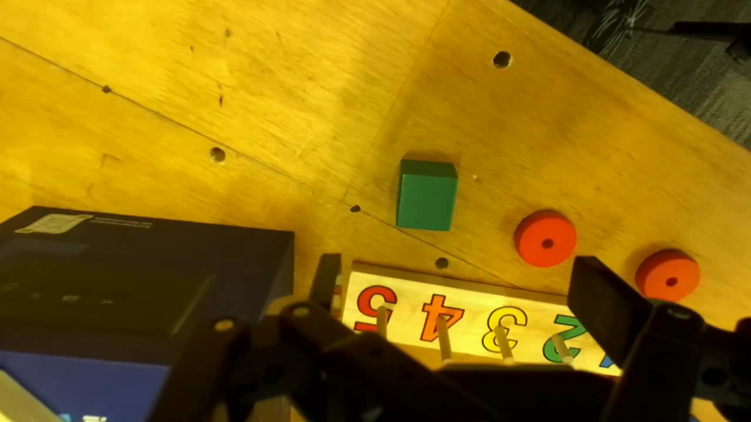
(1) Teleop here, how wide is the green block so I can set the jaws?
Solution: Approximately 32 mm.
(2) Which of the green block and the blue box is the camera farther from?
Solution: The green block.
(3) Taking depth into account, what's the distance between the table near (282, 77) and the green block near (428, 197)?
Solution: Approximately 105 mm.
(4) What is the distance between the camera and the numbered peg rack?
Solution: Approximately 295 mm.
